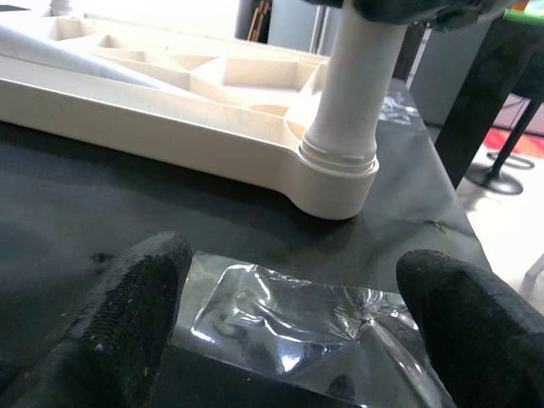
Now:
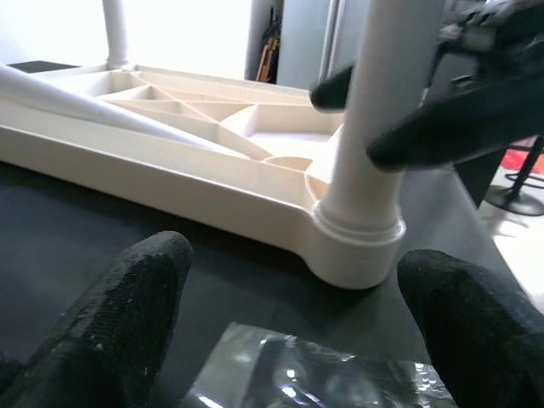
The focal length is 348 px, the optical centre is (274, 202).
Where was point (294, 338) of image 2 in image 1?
[256, 266]
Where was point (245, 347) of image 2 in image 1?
[210, 271]
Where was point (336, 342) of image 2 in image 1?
[296, 270]
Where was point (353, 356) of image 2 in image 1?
[310, 283]
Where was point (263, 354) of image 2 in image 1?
[226, 278]
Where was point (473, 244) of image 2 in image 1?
[436, 197]
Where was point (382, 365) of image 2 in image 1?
[337, 290]
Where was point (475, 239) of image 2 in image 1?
[439, 193]
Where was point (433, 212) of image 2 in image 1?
[403, 168]
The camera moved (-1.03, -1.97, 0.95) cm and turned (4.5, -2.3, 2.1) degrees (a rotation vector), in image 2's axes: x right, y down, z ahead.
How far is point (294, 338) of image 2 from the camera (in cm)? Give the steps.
Same point in image 1: (256, 266)
Lens distortion: small
With the camera's turn undone = (256, 266) rotated by (-4.5, 2.3, -2.1) degrees = (273, 295)
Shift in y = 295 - 338 = -43 px
Pixels from centre = 295 - 202 = 93 px
Depth = (focal length · move down - pixels from centre · move ahead) / shift = (348 · (-1.97) - 93 · 0.95) / (-43) = (-685.56 - 88.35) / (-43) = -773.91 / (-43) = 18.0 cm
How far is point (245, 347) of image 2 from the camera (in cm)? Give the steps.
Same point in image 1: (210, 271)
Lens distortion: small
With the camera's turn undone = (210, 271) rotated by (-4.5, 2.3, -2.1) degrees = (226, 301)
Shift in y = 301 - 347 = -46 px
Pixels from centre = 301 - 202 = 99 px
Depth = (focal length · move down - pixels from centre · move ahead) / shift = (348 · (-1.97) - 99 · 0.95) / (-46) = (-685.56 - 94.05) / (-46) = -779.61 / (-46) = 16.9 cm
